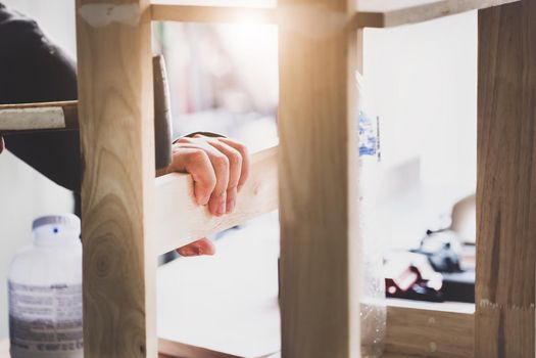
How far away from the viewer does the white bottle cap near (58, 221) sit? Tell me briefly.

The white bottle cap near (58, 221) appears at a camera distance of 1.21 m.

Let me know the length of the white bottle cap near (58, 221). Tell me briefly.

In real life, the white bottle cap near (58, 221) is about 0.05 m long.

